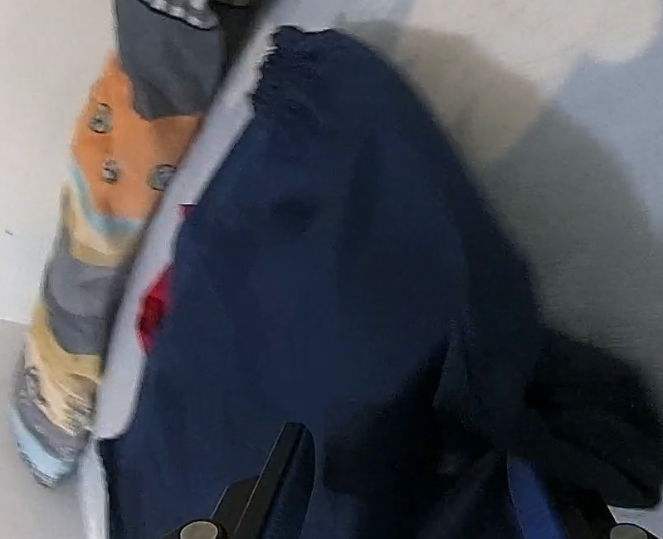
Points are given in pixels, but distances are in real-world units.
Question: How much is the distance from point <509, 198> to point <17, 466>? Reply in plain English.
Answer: Estimated: 146.0cm.

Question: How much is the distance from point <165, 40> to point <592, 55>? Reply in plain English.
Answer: Estimated: 40.1cm.

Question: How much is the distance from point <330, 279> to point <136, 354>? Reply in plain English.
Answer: Estimated: 51.8cm.

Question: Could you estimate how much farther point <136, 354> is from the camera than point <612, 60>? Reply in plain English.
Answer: 50.9cm.

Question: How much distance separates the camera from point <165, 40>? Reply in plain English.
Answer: Roughly 42.6cm from the viewpoint.

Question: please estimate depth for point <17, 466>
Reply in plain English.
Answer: Depth: 114.5cm.

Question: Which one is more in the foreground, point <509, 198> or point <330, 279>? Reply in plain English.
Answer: Should be point <509, 198>.

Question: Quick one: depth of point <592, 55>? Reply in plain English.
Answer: I'd say 13.4cm.

